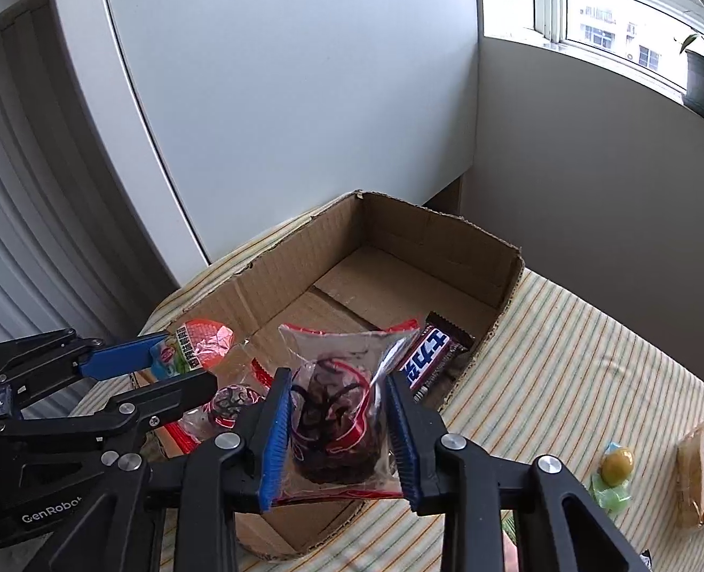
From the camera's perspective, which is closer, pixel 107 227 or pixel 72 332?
pixel 72 332

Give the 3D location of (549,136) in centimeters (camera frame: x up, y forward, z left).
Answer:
(29.8, 52.0, -39.4)

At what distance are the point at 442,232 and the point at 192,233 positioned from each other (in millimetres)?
230

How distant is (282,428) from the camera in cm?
8.8

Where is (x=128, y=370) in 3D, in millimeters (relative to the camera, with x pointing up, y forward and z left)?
(-45, 142, 118)

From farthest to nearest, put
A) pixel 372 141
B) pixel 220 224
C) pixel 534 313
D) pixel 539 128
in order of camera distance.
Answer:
pixel 539 128, pixel 372 141, pixel 220 224, pixel 534 313

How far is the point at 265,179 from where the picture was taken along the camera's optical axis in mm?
329

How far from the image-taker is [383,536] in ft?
0.512

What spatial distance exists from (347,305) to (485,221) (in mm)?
619

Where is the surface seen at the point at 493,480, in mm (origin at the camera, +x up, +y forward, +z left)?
(-43, 60, -32)

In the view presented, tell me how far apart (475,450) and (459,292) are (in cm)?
22.0

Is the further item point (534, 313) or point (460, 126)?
point (460, 126)

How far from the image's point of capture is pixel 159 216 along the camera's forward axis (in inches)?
9.80

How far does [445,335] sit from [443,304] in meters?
0.052

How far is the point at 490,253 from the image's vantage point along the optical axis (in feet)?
0.800

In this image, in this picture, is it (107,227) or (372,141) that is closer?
(107,227)

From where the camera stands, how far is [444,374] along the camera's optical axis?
0.209 metres

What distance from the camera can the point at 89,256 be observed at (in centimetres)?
31.4

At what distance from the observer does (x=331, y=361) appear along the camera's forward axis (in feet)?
0.337

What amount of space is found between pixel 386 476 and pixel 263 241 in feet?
1.000

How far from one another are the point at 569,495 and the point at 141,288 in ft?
1.584

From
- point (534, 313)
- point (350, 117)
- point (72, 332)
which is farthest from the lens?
point (350, 117)

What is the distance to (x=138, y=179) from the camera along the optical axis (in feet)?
0.714
